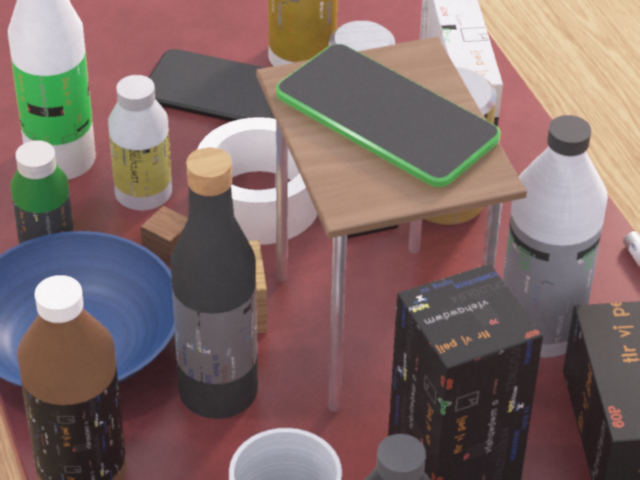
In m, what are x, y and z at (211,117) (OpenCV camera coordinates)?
(-0.096, -0.108, 1.552)

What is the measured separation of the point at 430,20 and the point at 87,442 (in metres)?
0.546

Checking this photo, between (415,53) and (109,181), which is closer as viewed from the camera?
(415,53)

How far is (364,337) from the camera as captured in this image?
4.494 ft

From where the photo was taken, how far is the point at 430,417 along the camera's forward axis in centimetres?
115.3

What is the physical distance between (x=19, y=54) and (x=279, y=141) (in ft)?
0.802

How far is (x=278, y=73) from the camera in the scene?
4.189 feet

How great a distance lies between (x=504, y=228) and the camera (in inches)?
57.46

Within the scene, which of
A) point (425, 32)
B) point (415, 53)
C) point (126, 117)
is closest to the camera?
point (415, 53)

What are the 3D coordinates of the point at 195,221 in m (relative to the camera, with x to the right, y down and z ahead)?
(-0.085, -0.013, 1.191)

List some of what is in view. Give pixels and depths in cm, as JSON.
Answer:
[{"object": "phone", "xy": [389, 114], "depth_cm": 123.3}]

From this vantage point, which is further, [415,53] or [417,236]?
[417,236]

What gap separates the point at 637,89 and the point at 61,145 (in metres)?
1.293

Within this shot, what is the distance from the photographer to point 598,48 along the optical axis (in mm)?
2625

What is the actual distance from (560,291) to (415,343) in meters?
0.206

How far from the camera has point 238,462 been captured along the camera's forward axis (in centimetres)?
115.3

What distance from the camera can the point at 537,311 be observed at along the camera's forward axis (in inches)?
52.11

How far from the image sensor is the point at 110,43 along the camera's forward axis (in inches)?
64.09
